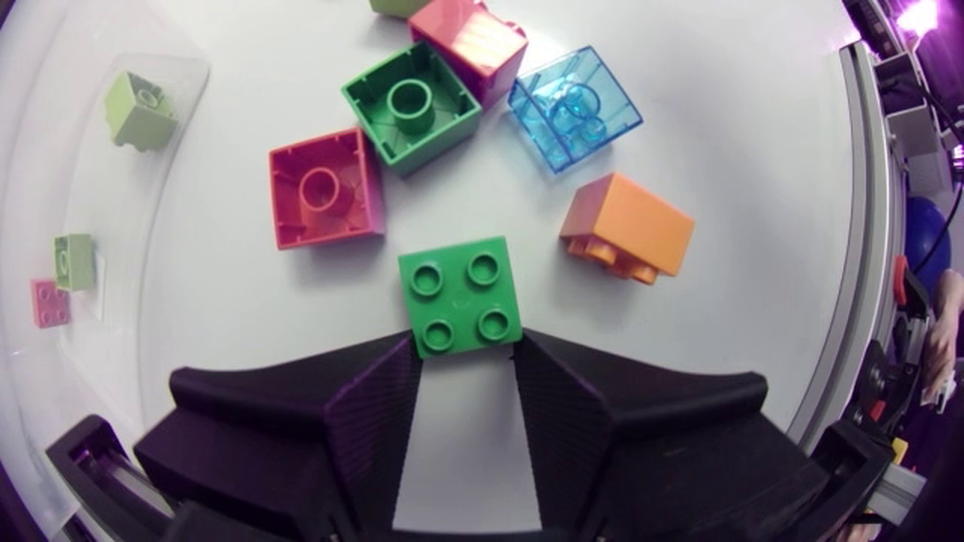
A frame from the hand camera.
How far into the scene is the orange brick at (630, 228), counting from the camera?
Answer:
8.7 cm
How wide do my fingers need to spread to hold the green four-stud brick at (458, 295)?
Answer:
3.2 cm
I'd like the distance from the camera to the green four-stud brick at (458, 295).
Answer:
9.8 cm
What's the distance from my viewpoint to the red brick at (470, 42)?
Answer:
8.6 cm
